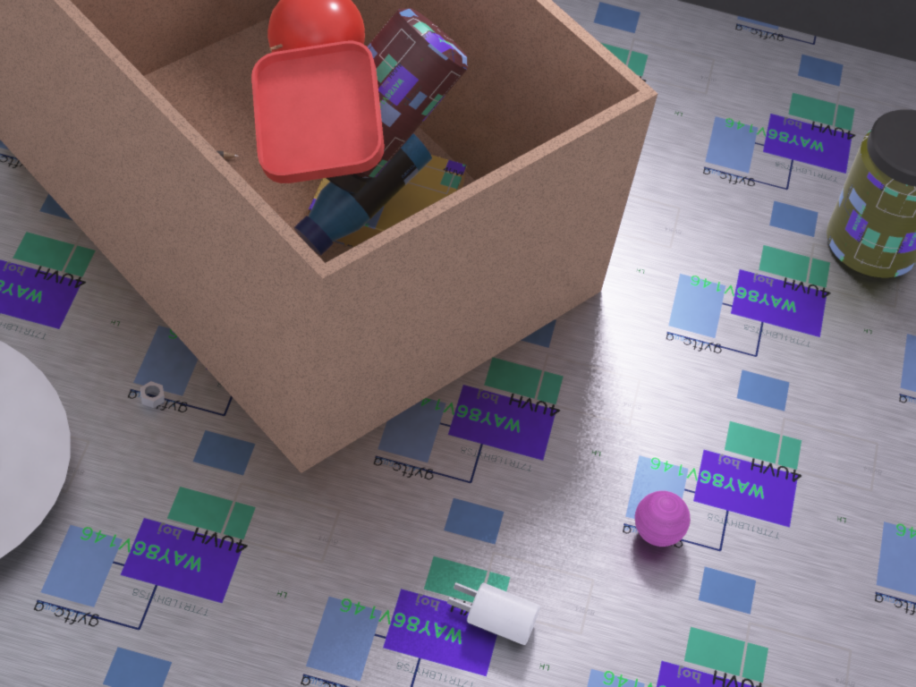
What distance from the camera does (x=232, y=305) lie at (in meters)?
1.38

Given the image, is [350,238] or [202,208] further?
[350,238]

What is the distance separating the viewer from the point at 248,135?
1.61 meters

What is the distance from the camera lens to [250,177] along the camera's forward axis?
158.5cm

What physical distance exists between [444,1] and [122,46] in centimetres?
27.1

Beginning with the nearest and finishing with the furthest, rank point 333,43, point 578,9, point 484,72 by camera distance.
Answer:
point 333,43 → point 484,72 → point 578,9

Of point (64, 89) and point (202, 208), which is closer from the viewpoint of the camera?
point (202, 208)

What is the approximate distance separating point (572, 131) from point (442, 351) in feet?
0.64

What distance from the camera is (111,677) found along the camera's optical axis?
51.22 inches

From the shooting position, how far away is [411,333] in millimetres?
1385

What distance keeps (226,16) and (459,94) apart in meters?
0.23

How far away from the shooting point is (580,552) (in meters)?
1.41

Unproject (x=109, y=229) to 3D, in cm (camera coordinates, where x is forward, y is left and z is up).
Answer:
(148.8, 26.3, 8.6)

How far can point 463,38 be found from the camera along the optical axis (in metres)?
1.53

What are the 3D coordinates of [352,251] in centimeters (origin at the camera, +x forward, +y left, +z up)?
(126.4, 6.8, 5.9)

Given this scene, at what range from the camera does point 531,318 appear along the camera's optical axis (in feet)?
4.94

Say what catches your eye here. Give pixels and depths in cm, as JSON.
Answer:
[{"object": "ball", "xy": [662, 518], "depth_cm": 139.0}, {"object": "plug", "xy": [499, 612], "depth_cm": 133.9}]

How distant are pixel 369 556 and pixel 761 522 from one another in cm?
29.1
